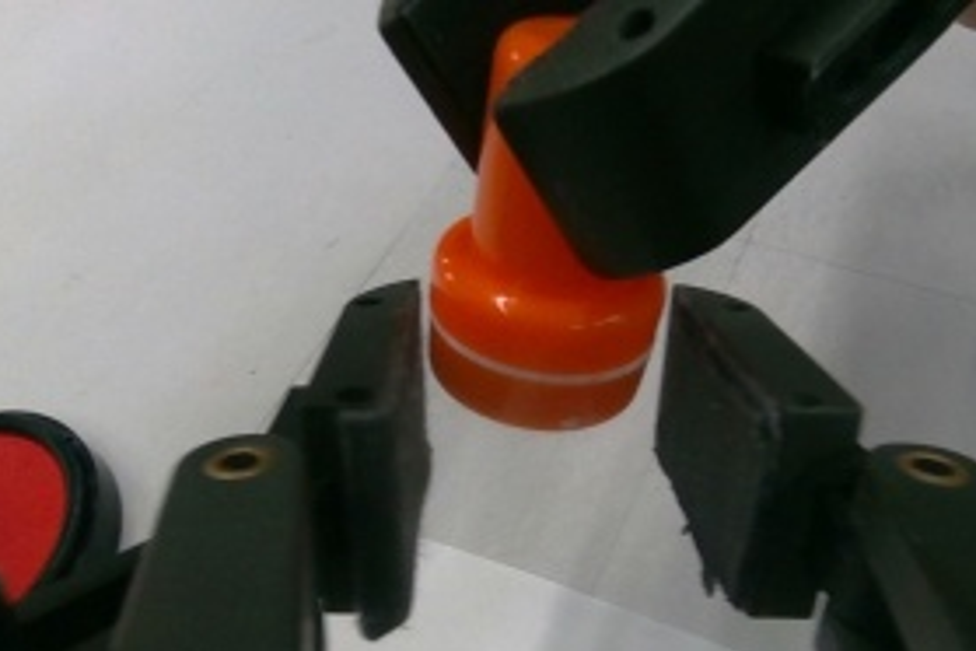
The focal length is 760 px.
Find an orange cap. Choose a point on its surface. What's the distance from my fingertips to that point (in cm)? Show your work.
Where the fingertips would meet: at (527, 387), depth ≈ 10.8 cm
Orange cap: at (540, 327), depth ≈ 8.0 cm
Ahead = object depth − fingertip depth = 8.0 − 10.8 = -2.8 cm
Right of the fingertips ≈ 0.0 cm
Down from the fingertips ≈ -0.5 cm
Distance = √(ahead² + right² + down²) = √((-2.8)² + 0.0² + (-0.5)²) = 2.8 cm
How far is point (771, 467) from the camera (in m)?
0.076
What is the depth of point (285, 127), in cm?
25.5
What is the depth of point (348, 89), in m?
0.262
